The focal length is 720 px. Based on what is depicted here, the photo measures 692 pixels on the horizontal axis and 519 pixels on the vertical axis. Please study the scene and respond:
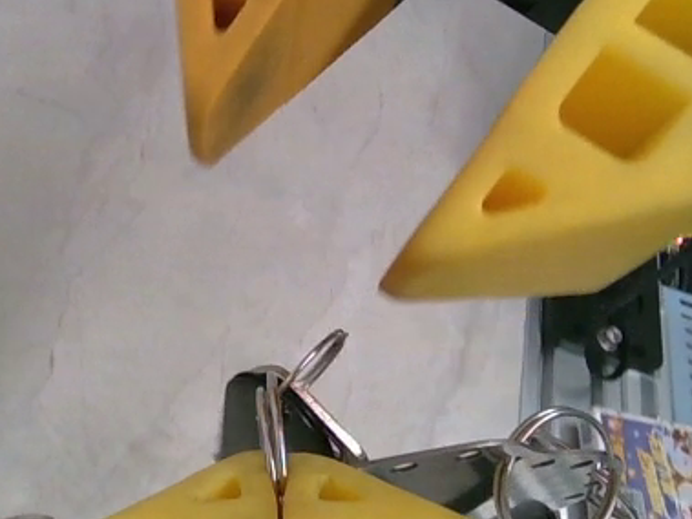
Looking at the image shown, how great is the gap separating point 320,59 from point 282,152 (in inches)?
13.50

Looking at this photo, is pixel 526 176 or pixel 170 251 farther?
pixel 170 251

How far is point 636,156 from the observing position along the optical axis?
0.267 feet

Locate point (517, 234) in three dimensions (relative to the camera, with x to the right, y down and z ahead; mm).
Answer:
(18, -3, 77)

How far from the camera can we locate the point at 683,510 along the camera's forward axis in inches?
14.43

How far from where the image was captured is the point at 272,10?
78mm

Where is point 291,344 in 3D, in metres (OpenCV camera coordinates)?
(-0.029, 0.044, 0.377)

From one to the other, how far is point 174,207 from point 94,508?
16.8 centimetres

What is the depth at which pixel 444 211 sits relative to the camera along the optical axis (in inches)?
3.06

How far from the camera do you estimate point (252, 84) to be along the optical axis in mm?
86

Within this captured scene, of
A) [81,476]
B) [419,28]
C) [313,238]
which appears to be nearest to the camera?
[81,476]

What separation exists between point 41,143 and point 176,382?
166 mm

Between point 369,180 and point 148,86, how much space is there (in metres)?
0.153

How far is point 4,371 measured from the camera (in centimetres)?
32.5

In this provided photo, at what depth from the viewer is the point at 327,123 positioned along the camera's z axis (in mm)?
471

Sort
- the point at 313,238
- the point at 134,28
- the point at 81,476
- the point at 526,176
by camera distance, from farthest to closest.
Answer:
the point at 134,28 > the point at 313,238 > the point at 81,476 > the point at 526,176

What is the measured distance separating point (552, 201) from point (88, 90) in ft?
1.340

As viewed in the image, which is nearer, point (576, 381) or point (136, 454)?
point (136, 454)

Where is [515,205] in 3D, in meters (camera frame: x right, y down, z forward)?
(0.018, -0.006, 0.079)

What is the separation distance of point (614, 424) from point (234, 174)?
24.7 centimetres

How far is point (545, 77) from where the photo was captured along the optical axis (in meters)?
0.077

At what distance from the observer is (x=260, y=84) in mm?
89
